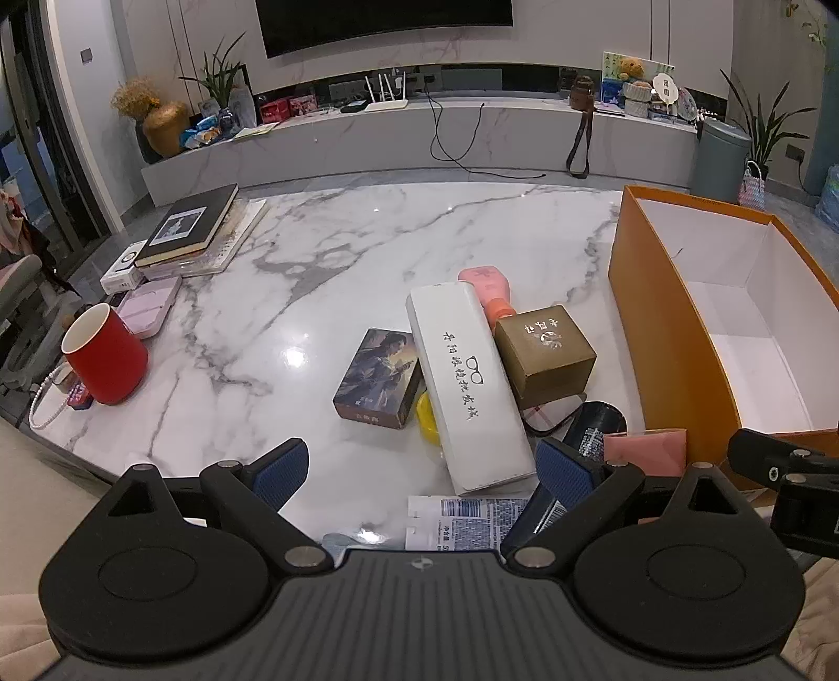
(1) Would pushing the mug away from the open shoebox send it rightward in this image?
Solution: No
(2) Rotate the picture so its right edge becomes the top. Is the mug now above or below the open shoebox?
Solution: Below
